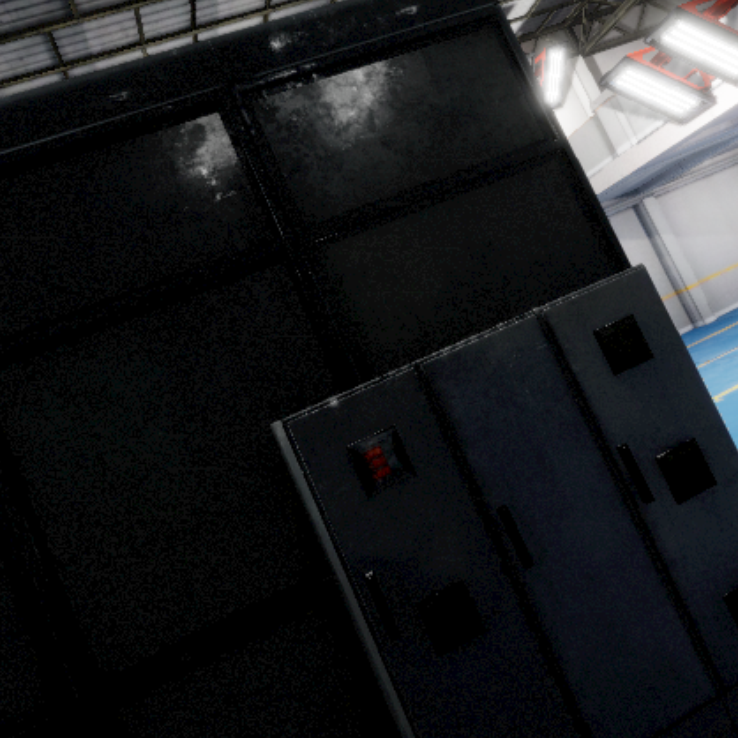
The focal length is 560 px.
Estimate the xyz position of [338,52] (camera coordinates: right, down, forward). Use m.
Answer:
(-0.21, -2.04, 3.56)

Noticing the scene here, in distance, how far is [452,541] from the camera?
268 centimetres

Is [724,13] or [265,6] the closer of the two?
[724,13]

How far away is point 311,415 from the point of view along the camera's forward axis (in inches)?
101

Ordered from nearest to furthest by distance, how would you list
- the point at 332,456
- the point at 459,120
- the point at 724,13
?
the point at 332,456
the point at 459,120
the point at 724,13

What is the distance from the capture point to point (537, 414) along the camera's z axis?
9.43 feet

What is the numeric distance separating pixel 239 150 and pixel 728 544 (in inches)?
133

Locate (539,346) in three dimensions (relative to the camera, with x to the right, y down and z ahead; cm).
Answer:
(82, -11, 293)

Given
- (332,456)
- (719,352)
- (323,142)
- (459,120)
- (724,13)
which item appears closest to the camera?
(332,456)

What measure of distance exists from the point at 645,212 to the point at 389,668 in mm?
16176

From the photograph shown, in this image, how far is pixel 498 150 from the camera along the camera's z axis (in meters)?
3.83

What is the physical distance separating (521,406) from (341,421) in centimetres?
89

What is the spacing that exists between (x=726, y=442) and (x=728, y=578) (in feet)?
2.15

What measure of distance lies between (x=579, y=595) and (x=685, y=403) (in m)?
1.12

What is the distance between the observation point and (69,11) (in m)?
7.97

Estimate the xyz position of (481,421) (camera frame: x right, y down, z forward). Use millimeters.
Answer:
(515, 244, 2792)

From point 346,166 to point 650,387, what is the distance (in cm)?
212

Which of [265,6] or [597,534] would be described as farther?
[265,6]

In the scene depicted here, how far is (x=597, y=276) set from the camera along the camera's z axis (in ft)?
12.8

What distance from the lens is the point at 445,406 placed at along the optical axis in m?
2.75

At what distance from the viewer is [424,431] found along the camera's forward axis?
2709mm

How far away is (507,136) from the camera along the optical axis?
386cm
